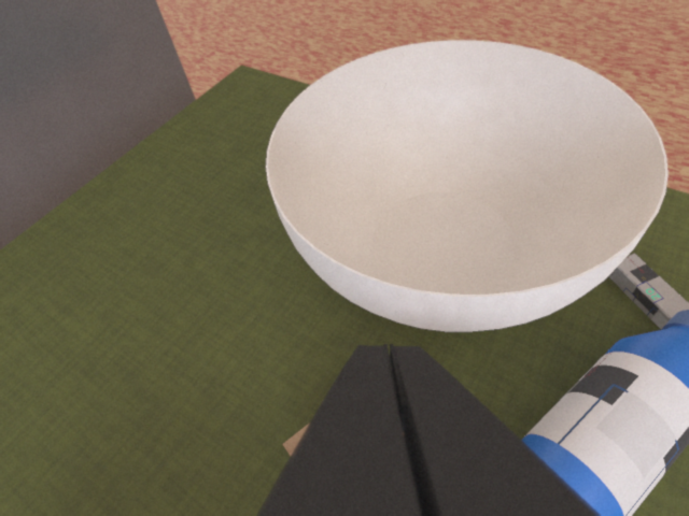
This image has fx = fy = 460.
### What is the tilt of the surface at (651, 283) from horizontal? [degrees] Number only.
0

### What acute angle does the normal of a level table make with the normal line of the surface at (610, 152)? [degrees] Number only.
75

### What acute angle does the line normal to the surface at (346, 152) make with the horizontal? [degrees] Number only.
36

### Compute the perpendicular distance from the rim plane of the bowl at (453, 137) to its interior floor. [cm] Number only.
9.9

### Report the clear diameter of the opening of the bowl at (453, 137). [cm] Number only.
22.5

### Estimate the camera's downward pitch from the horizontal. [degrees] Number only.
52

